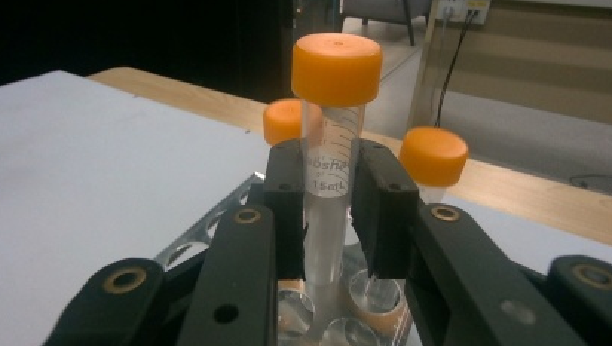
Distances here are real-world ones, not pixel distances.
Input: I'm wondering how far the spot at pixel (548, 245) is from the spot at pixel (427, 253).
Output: 22.8 centimeters
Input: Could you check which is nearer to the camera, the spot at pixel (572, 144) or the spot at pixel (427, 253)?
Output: the spot at pixel (427, 253)
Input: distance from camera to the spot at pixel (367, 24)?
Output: 385.0 centimeters
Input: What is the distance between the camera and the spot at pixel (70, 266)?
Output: 21.8 centimeters
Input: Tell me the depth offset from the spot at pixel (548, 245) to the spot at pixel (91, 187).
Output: 5.1 centimeters
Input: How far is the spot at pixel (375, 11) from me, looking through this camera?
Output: 314.4 centimeters
